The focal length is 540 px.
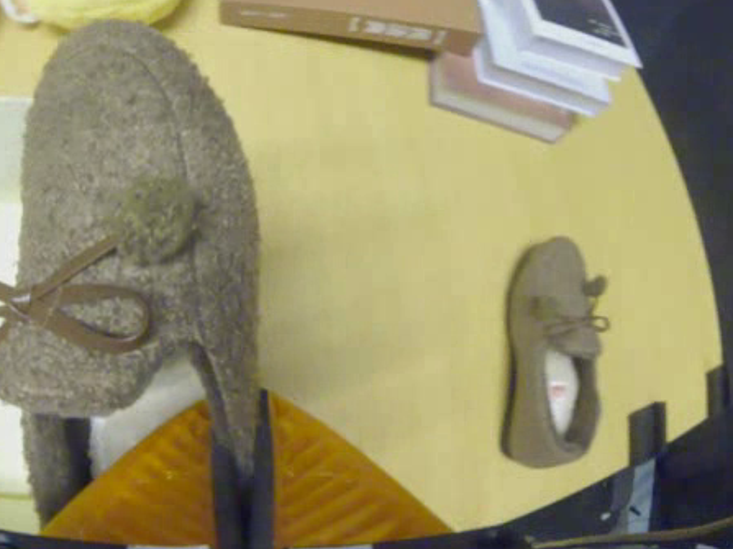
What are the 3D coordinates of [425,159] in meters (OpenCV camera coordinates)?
(0.060, -0.126, 0.516)

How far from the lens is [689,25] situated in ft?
3.06

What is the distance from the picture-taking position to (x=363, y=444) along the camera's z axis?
407 millimetres

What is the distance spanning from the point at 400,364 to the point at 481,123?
311 mm

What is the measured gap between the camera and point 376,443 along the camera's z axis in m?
0.41

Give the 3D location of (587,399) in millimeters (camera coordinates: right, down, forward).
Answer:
(197, 129, 434)

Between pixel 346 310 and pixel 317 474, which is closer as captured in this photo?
pixel 317 474

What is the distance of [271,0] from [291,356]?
372mm

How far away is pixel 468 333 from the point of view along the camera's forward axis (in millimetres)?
472

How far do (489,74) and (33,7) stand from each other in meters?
0.45

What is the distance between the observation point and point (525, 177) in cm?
56.1

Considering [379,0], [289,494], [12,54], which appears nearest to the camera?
[289,494]

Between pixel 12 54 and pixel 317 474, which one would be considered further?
pixel 12 54

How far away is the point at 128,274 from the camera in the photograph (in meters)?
0.11

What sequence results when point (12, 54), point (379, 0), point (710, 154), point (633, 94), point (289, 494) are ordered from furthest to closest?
1. point (710, 154)
2. point (633, 94)
3. point (379, 0)
4. point (12, 54)
5. point (289, 494)

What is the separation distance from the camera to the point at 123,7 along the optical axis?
363mm

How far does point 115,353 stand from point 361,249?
356 millimetres

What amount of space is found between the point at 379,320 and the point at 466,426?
0.13 meters

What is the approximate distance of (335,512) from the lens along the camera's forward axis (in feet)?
0.32

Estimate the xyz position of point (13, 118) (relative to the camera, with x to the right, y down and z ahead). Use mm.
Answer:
(-193, -95, 239)

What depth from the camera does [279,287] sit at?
423mm

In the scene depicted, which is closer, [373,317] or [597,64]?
[373,317]

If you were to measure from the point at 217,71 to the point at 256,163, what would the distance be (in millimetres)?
115
